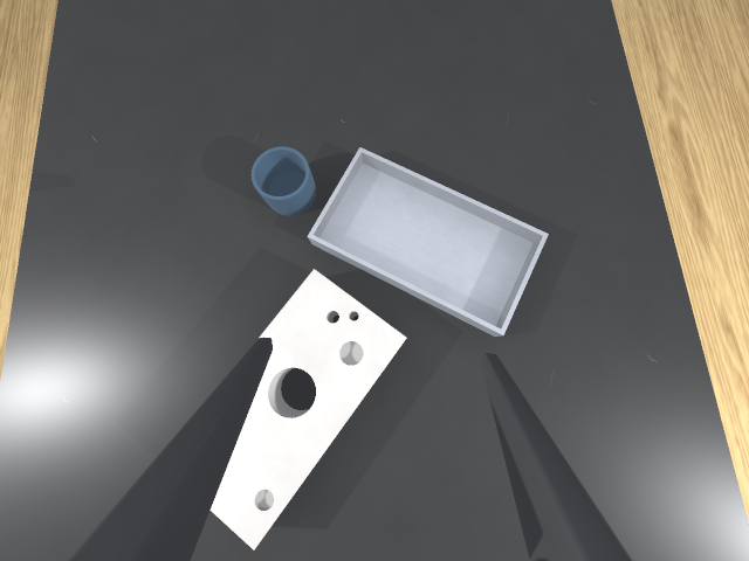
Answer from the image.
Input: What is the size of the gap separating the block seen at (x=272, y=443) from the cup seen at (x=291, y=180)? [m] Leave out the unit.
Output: 0.078
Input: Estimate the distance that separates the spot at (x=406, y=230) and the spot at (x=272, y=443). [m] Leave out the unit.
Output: 0.249
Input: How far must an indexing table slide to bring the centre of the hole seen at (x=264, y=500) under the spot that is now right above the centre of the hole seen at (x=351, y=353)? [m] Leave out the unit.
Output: 0.143
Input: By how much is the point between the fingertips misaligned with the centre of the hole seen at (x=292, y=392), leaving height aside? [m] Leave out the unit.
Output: 0.087
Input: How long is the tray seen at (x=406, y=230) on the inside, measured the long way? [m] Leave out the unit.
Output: 0.212
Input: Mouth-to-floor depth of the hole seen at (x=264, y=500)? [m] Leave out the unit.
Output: 0.006
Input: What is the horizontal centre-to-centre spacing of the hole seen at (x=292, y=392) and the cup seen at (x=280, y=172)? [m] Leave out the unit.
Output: 0.219
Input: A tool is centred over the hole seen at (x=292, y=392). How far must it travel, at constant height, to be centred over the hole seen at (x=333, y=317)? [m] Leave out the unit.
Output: 0.077
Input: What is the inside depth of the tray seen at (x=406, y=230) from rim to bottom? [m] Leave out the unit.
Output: 0.022
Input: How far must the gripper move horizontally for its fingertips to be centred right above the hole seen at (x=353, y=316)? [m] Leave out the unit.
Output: 0.040
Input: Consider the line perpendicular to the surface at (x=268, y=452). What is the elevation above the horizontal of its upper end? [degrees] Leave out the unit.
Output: 90
